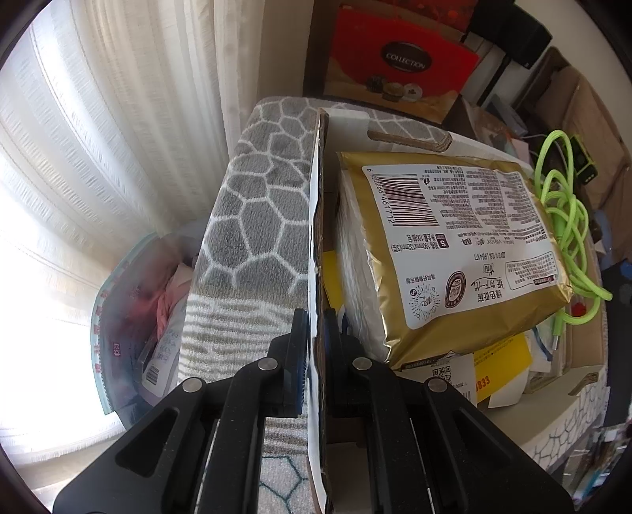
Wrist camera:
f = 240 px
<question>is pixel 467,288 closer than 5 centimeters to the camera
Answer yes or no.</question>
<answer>no</answer>
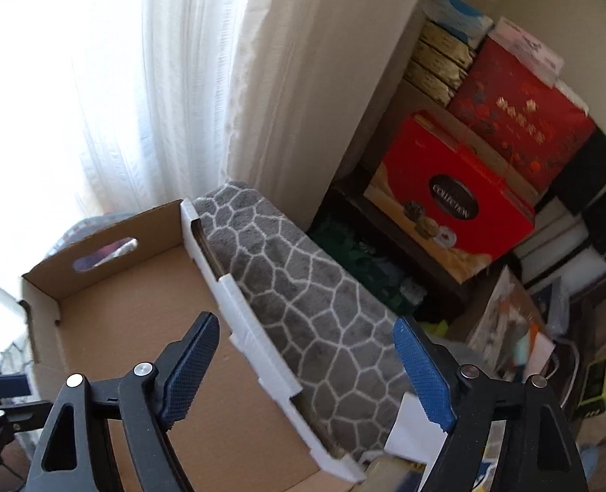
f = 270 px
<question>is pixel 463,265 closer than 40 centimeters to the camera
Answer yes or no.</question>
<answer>no</answer>
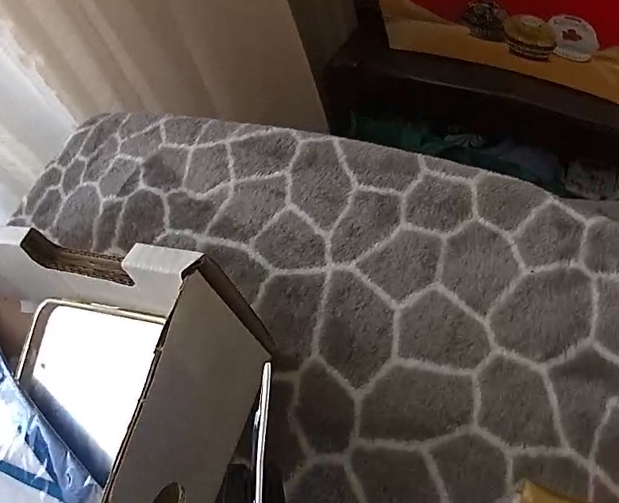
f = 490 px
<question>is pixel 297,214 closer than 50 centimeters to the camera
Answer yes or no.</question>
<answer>yes</answer>
